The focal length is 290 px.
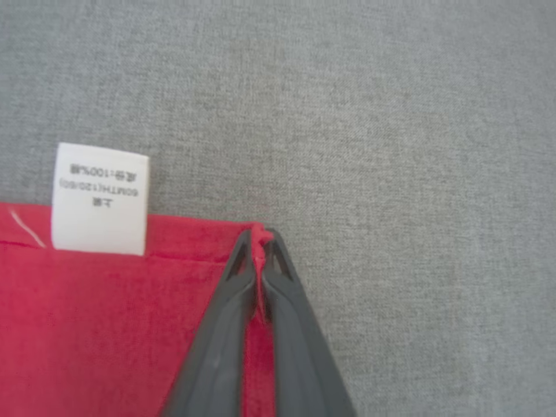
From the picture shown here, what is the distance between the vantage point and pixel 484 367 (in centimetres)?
10.9

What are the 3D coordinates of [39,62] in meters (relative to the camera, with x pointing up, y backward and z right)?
(0.056, -0.107, -0.091)

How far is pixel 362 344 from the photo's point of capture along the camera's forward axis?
0.333 feet

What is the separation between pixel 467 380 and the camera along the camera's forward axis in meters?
0.11

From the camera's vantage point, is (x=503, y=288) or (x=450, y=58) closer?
(x=503, y=288)

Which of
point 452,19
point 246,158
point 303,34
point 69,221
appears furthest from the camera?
point 452,19

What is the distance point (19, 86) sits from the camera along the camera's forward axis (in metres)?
0.10

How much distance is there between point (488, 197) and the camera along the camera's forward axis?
0.421ft

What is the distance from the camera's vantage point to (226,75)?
0.391ft

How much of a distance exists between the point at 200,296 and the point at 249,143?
61 millimetres

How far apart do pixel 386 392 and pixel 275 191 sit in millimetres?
85

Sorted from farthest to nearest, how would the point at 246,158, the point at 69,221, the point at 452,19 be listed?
the point at 452,19 → the point at 246,158 → the point at 69,221

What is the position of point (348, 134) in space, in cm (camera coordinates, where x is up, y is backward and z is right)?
(3.1, -12.2, 2.9)

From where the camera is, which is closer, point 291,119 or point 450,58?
point 291,119

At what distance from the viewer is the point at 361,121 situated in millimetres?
125

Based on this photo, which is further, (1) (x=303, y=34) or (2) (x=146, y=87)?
(1) (x=303, y=34)

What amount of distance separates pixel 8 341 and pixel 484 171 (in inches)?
7.69

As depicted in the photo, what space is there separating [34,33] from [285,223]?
12.5 cm

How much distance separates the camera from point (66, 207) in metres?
0.09

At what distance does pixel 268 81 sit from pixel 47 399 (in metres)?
0.14

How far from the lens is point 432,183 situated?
4.88 inches

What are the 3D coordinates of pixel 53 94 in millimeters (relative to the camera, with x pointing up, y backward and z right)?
(43, -104, -84)

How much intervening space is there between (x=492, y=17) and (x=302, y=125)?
0.468 ft
